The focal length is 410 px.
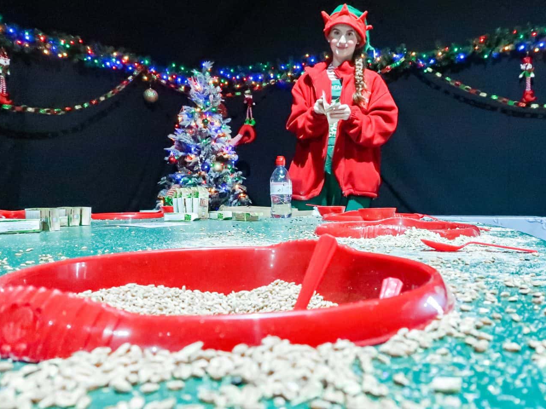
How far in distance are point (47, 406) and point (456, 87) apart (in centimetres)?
367

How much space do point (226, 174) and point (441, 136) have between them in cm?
192

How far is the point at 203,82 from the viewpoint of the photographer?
3849 millimetres

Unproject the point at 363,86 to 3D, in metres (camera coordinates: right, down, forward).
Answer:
(0.51, -0.66, 2.29)

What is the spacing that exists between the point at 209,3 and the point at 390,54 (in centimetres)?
187

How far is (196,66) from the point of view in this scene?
4485 millimetres

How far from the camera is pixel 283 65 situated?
4.04 m

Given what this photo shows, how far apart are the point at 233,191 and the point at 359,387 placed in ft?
12.3

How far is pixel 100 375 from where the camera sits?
235 millimetres

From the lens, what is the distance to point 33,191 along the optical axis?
128 inches

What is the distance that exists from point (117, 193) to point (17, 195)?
0.86 metres

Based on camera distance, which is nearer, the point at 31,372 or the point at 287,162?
the point at 31,372

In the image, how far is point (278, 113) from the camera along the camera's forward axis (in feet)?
13.7

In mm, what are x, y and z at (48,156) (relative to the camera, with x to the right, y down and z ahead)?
(-1794, -381, 3325)

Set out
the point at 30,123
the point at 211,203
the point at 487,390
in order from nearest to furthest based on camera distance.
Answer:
1. the point at 487,390
2. the point at 30,123
3. the point at 211,203

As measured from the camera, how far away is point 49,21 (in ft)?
10.8

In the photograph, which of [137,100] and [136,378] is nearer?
[136,378]

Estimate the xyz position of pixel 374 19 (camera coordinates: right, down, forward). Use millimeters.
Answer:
(904, -1643, 3636)

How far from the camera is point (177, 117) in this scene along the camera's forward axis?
167 inches

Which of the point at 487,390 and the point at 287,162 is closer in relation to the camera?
the point at 487,390

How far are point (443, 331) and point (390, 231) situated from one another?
701 mm

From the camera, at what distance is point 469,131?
3330mm

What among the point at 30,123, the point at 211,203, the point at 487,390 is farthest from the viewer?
the point at 211,203
